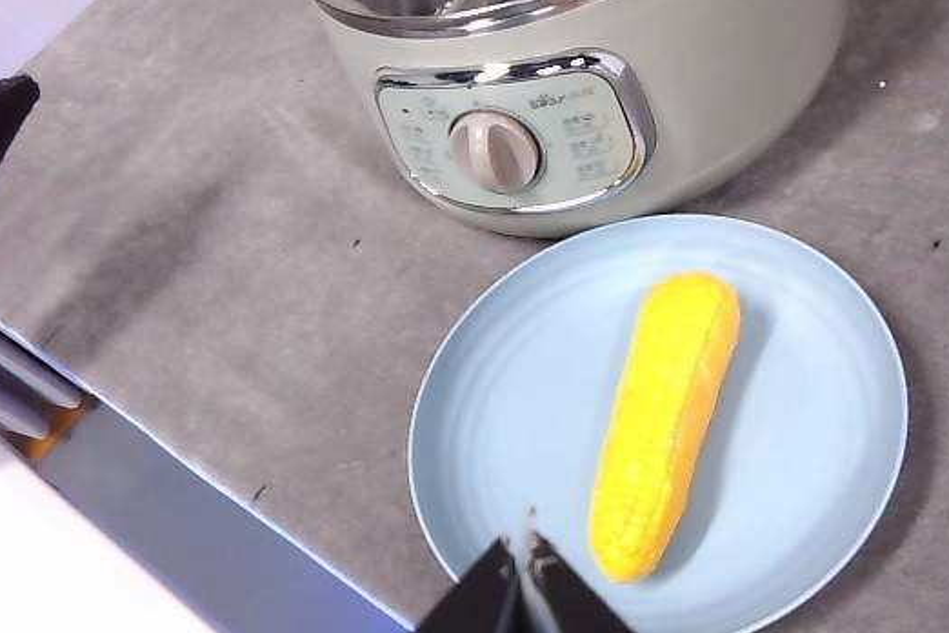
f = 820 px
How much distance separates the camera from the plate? Estimated at 31.8 cm.
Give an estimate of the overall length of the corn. I'd put the corn at 13.0 cm.
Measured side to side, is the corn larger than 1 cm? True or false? True.
